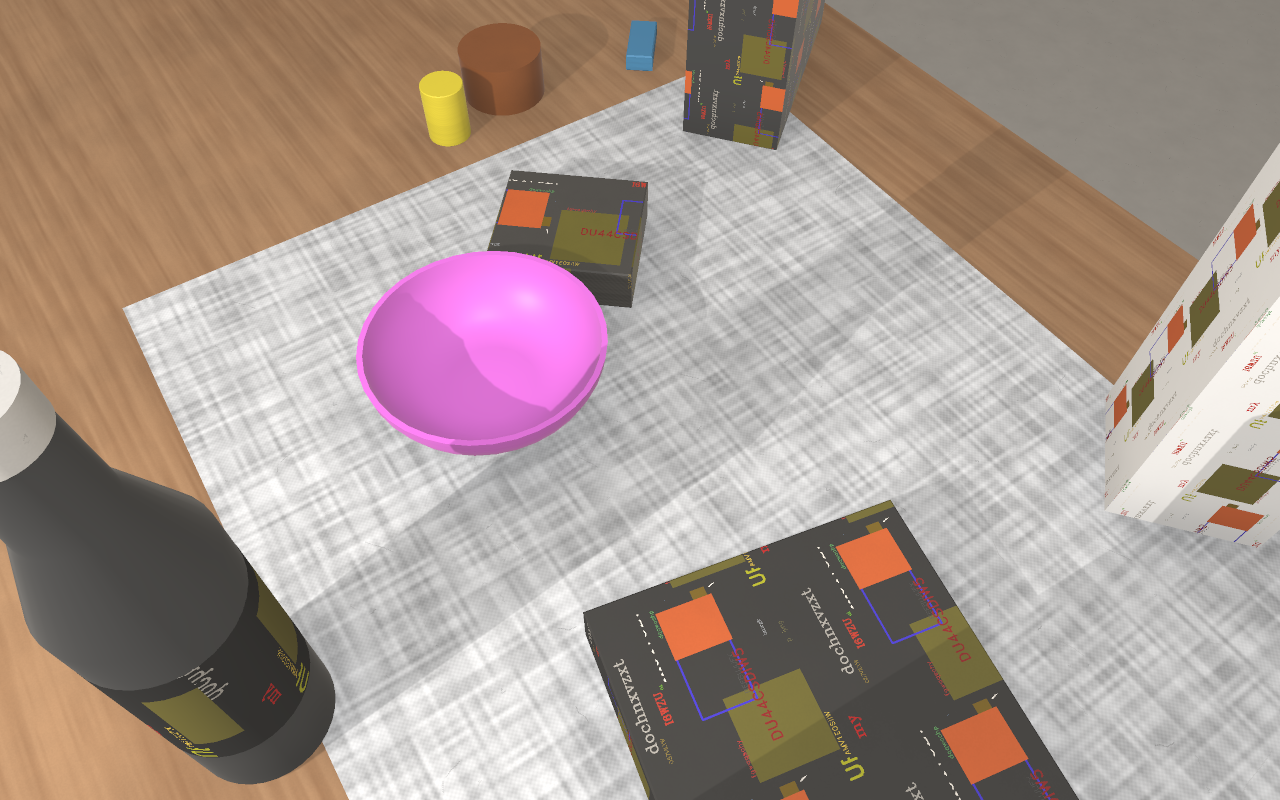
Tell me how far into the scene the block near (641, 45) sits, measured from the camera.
That's 67.5 centimeters.
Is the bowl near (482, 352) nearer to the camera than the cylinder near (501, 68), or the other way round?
The bowl is closer to the camera.
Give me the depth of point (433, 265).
It's 51.0 centimeters away.
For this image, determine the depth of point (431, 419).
About 49.1 centimeters from the camera.
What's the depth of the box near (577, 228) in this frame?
The box near (577, 228) sits about 54.3 centimeters away.
